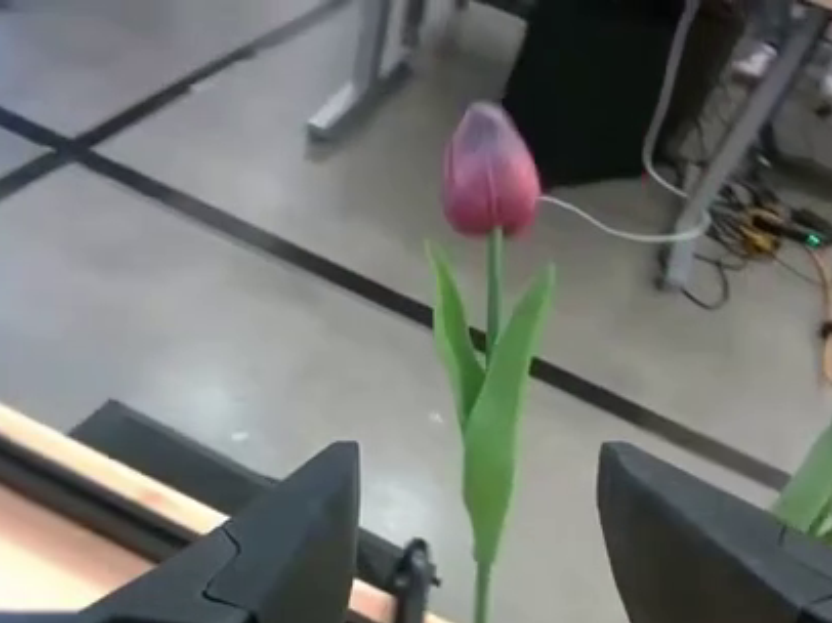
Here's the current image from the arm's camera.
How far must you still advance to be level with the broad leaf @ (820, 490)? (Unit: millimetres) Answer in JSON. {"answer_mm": 56}
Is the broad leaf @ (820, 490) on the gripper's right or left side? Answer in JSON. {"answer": "right"}
